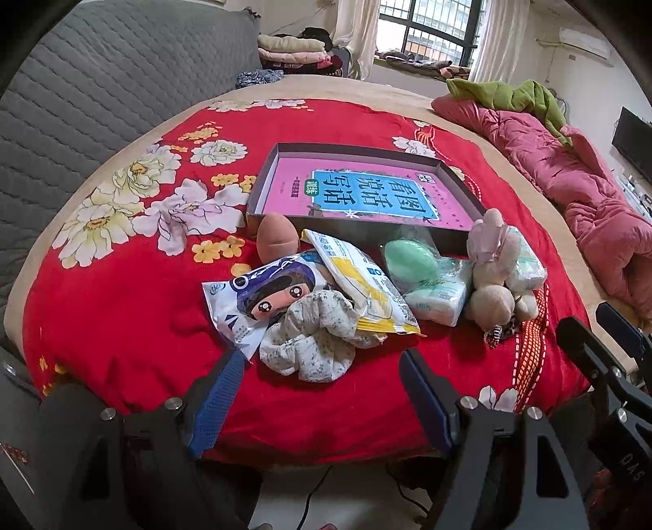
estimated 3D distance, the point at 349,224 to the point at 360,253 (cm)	3.2
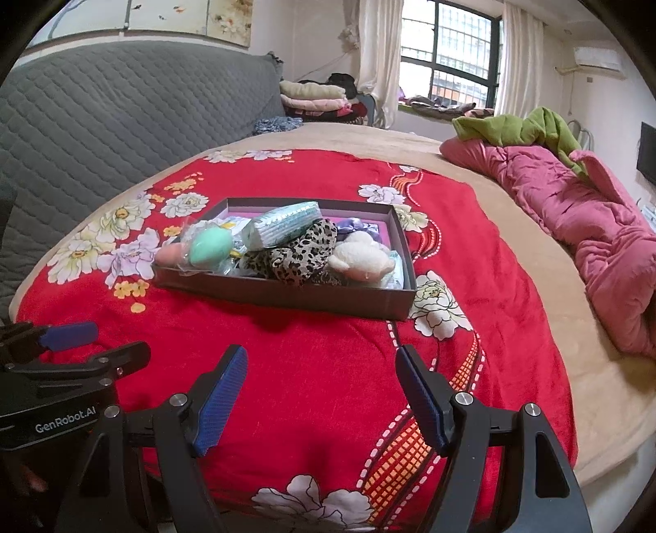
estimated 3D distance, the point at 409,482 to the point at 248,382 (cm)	15.1
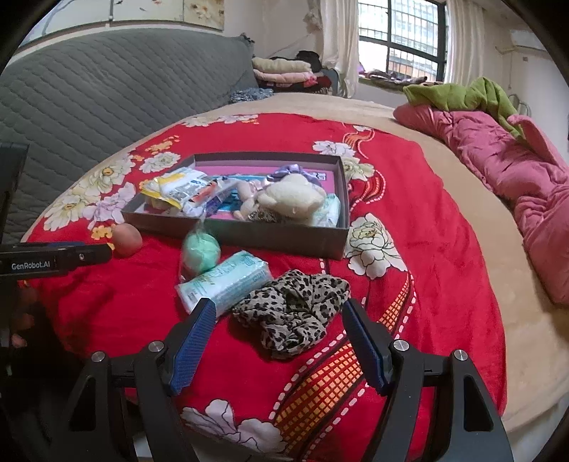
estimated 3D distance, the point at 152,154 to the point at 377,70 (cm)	309.7
